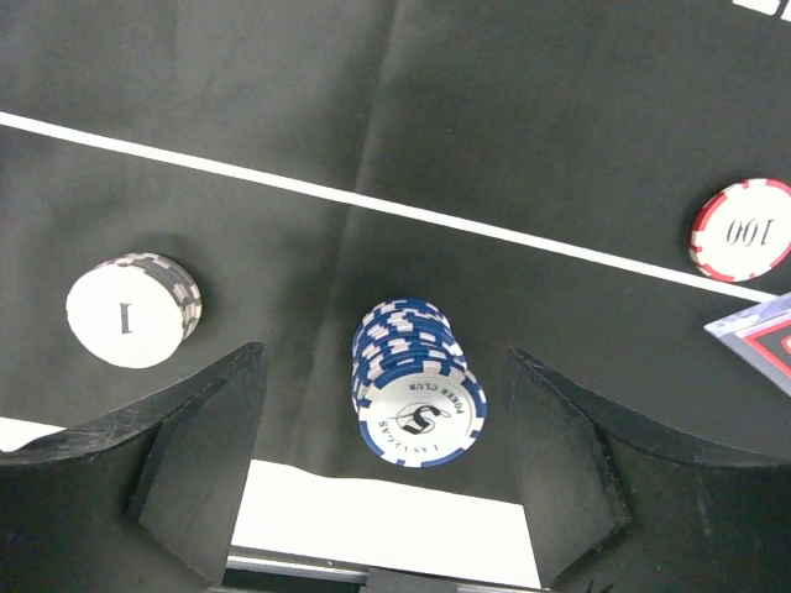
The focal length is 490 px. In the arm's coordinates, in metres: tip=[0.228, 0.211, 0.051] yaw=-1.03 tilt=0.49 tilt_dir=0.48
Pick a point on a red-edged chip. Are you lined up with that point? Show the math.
Red-edged chip: pixel (739, 241)
Where the gripper would land: (382, 336)
Error right in the picture ≈ 0.137 m
Error up in the picture ≈ 0.023 m
Picture right, in the arm's axes = (cos(yaw), sin(yaw)) = (cos(-1.03), sin(-1.03)) = (0.515, -0.857)
Picture up, in the arm's axes = (-sin(yaw), cos(yaw)) = (0.857, 0.515)
Move = error right × picture right + error up × picture up = 0.137 × (0.515, -0.857) + 0.023 × (0.857, 0.515) = (0.090, -0.106) m
New position = tip + move = (0.228, 0.211) + (0.090, -0.106) = (0.318, 0.105) m
Length of the move = √(0.090² + (-0.106)²) = 0.139 m
Lined up (within 0.02 m)? 0.139 ≥ 0.02, so no
